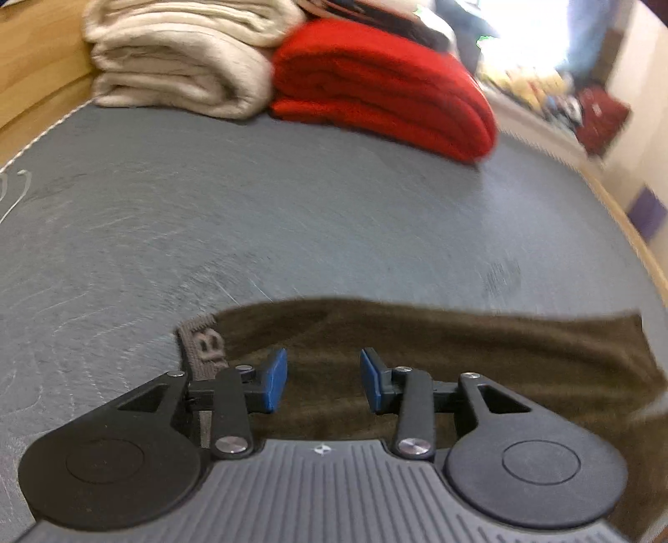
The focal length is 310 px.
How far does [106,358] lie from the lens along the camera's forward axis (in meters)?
0.274

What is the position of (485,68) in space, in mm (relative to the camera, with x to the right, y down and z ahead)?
(871, -1146, 1308)

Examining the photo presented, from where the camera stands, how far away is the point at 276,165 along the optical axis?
1.903ft

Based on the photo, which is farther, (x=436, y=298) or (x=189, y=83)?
(x=189, y=83)

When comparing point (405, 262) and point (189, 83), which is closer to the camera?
point (405, 262)

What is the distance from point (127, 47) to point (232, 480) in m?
0.936

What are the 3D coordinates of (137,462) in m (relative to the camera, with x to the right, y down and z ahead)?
(-0.039, 0.038, 0.048)

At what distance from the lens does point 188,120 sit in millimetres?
664

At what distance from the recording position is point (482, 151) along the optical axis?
74.0 centimetres

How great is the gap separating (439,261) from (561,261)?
14.88 inches

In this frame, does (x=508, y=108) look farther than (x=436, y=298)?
Yes

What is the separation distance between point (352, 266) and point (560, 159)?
1.579 metres

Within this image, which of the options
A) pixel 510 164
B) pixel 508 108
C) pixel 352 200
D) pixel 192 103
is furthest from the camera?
pixel 508 108

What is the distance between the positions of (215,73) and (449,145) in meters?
0.619

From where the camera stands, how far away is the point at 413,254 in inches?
18.98

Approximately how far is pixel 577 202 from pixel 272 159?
1.114m

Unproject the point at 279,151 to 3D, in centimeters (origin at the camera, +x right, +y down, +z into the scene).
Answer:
(-10.1, -25.7, 62.0)

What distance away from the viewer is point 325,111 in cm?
71.2

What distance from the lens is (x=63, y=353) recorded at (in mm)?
257

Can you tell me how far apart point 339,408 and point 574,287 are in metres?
0.583

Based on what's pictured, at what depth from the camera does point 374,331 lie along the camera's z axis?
353mm

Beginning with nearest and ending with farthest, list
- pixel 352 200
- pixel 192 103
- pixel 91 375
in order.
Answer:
pixel 91 375 → pixel 352 200 → pixel 192 103

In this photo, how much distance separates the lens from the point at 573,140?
1163mm
